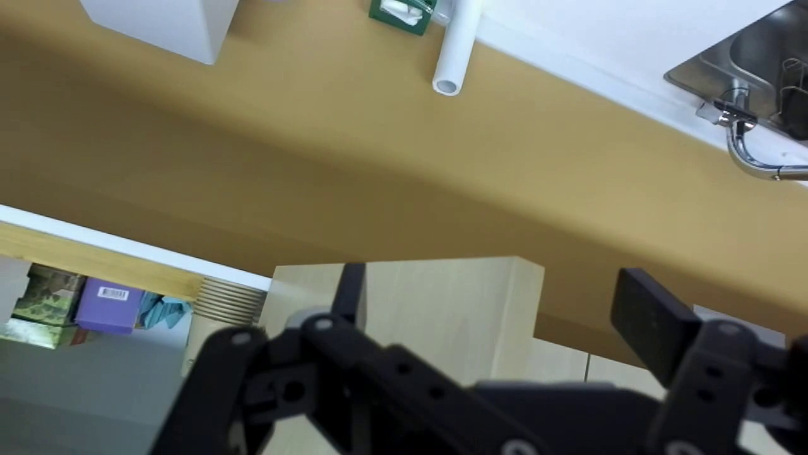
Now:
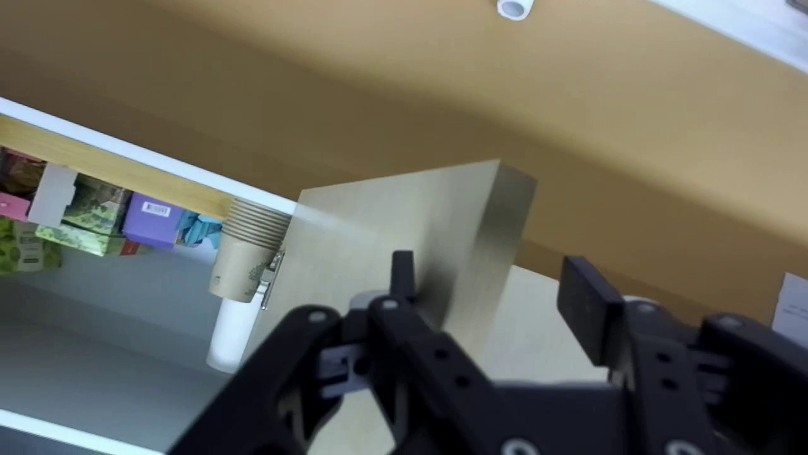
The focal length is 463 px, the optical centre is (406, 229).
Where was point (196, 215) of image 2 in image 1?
[159, 296]
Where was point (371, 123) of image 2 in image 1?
[323, 193]
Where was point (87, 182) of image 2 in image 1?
[38, 271]
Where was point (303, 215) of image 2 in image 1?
[280, 291]
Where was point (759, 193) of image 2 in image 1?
[665, 236]
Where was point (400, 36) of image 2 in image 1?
[345, 112]
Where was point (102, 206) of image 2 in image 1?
[54, 295]
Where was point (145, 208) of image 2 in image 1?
[101, 294]
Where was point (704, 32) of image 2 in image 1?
[604, 102]
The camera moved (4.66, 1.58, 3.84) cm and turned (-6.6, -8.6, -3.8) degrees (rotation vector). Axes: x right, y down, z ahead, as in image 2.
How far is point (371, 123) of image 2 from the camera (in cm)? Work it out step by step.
In image 1: (323, 193)
Lens distortion: small
Without the rotation = (323, 193) rotated by (6.6, 8.6, 3.8) degrees = (397, 136)
Parallax in x = 397 − 371 = 26 px
Pixels from centre = 397 − 406 = -9 px
Depth = (focal length × move right − pixels from centre × move ahead) / parallax = (463 × 4.66 − (-9) × 3.84) / 26 = (2157.58 − (-34.56)) / 26 = 2192.14 / 26 = 84.3 cm
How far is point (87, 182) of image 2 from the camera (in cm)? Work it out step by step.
In image 1: (38, 271)
Lens distortion: small
Without the rotation = (38, 271) rotated by (6.6, 8.6, 3.8) degrees = (140, 196)
Parallax in x = 140 − 87 = 53 px
Pixels from centre = 140 − 406 = -266 px
Depth = (focal length × move right − pixels from centre × move ahead) / parallax = (463 × 4.66 − (-266) × 3.84) / 53 = (2157.58 − (-1021.44)) / 53 = 3179.02 / 53 = 60.0 cm
